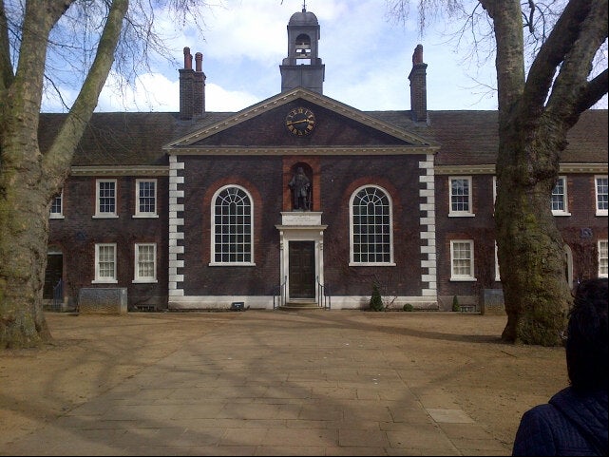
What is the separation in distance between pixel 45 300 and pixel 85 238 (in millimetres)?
3338

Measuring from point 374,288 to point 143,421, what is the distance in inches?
723

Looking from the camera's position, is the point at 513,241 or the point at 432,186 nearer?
the point at 513,241

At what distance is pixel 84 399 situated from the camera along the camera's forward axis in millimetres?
7242

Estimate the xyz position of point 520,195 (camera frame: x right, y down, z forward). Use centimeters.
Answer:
(456, -70, 1188)

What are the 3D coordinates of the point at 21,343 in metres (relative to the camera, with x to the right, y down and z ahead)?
(-5.49, 2.23, 10.88)

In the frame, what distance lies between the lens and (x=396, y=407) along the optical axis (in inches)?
261

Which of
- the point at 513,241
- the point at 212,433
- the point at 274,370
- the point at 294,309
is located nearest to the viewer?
the point at 212,433

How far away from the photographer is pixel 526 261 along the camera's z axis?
1180 cm

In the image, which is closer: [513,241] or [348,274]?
[513,241]

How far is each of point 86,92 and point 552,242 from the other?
10.7m

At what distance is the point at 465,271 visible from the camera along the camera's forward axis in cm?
2511

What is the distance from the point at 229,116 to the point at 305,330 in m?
11.9

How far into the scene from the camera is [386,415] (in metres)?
6.16

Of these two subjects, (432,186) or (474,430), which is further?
(432,186)

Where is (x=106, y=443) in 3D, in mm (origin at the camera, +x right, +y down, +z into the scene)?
(-1699, 1846, 4824)

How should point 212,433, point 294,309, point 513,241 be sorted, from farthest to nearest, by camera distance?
point 294,309, point 513,241, point 212,433

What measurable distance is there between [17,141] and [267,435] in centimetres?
901

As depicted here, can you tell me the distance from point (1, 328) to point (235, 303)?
532 inches

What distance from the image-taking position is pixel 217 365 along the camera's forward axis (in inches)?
382

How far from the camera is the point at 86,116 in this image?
1272 cm

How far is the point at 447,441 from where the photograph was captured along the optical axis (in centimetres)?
518

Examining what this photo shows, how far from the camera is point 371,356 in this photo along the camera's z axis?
10711 millimetres
